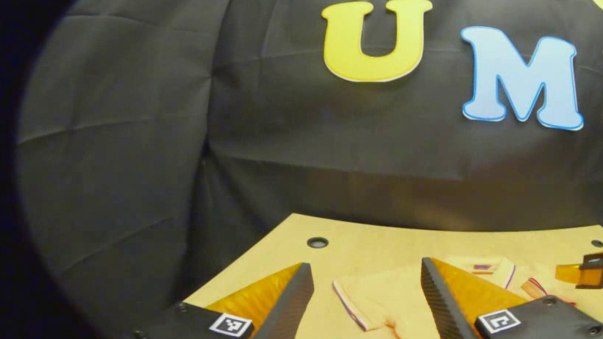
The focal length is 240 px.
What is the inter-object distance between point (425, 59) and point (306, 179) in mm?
576

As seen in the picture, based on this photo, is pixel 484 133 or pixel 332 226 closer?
pixel 484 133

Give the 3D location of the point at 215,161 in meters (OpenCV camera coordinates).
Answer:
(-0.381, -0.035, 0.980)

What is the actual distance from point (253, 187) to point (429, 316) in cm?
75.5

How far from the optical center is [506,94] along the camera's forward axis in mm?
442

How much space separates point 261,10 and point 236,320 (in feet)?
3.687

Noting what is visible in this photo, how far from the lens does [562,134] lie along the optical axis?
36.5 cm

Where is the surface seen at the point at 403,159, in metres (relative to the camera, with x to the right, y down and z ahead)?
(0.290, -0.030, 0.626)

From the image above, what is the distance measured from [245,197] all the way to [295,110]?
436mm

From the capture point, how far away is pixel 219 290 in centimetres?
40.8

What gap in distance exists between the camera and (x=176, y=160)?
0.873 meters

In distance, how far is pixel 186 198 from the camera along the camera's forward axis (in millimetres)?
920

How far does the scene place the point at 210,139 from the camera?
976mm

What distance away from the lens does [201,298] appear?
14.68 inches

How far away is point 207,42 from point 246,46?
258mm

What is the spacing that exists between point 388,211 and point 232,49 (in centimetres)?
96.3

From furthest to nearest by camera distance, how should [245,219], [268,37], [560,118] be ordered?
[245,219], [268,37], [560,118]

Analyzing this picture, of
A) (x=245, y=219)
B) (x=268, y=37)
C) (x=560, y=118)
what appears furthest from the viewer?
(x=245, y=219)

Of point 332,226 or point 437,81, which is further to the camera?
point 332,226

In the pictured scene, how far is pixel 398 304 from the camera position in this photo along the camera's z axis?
1.166 ft

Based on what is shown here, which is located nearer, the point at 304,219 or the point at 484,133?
the point at 484,133

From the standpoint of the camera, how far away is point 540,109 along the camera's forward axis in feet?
1.283

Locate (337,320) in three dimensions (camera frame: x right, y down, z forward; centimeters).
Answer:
(4.0, 30.4, 33.6)
